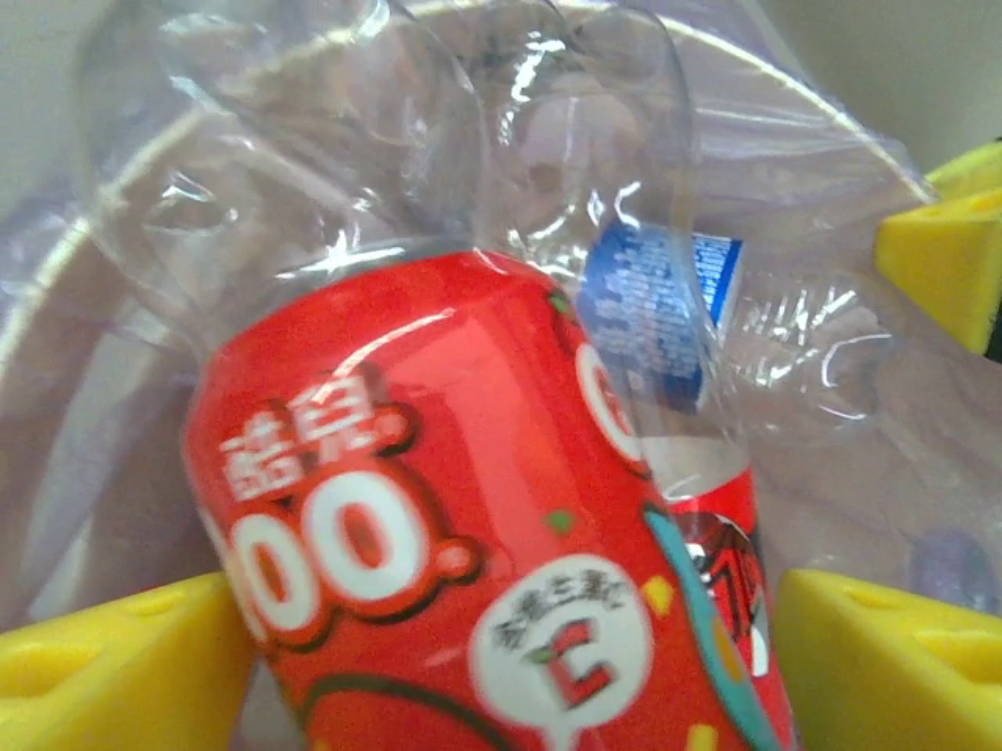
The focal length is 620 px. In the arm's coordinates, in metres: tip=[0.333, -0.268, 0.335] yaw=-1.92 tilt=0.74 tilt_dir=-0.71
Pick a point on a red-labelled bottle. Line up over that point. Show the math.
Red-labelled bottle: at (470, 548)
Spot straight below the gripper: (484, 592)
Gap right in the picture ~ -0.012 m
Gap up in the picture ~ 0.009 m
Picture right, in the arm's axes = (cos(yaw), sin(yaw)) = (cos(-1.92), sin(-1.92)) = (-0.342, -0.940)
Picture up, in the arm's axes = (-sin(yaw), cos(yaw)) = (0.940, -0.342)
Move = gap right * picture right + gap up * picture up = -0.012 * (-0.342, -0.940) + 0.009 * (0.940, -0.342) = (0.013, 0.008) m
Target = tip + move = (0.333, -0.268) + (0.013, 0.008) = (0.346, -0.260) m
Distance to move = sqrt(0.013**2 + 0.008**2) = 0.015 m
Lined up before moving (within 0.02 m)? 0.015 < 0.02, so yes
